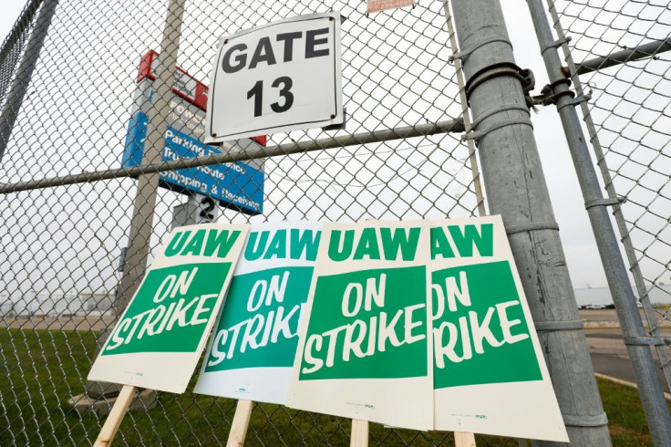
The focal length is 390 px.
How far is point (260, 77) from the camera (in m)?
1.559
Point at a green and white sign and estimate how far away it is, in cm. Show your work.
Position in the image: (485, 338)
Endpoints: (458, 220), (509, 435)
Size in pixels = sqrt((509 - 458)^2 + (435 - 220)^2) = 221 px
Actual size ≈ 52.6 cm
Depth = focal length * actual size / size in pixels = 390 * 52.6 / 221 = 92.8 cm
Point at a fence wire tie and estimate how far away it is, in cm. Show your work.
Position in the image: (531, 227)
Endpoints: (506, 230), (558, 224)
Size in pixels = sqrt((558 - 506)^2 + (230 - 224)^2) = 52 px
Actual size ≈ 13.6 cm
Depth = focal length * actual size / size in pixels = 390 * 13.6 / 52 = 102.0 cm
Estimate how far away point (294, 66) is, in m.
1.524
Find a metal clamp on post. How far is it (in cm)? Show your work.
Position in the image: (498, 73)
Endpoints: (466, 82), (532, 73)
Size in pixels = sqrt((532 - 466)^2 + (82 - 73)^2) = 67 px
Actual size ≈ 19.5 cm
Depth = focal length * actual size / size in pixels = 390 * 19.5 / 67 = 113.5 cm
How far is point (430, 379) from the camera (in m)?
0.921
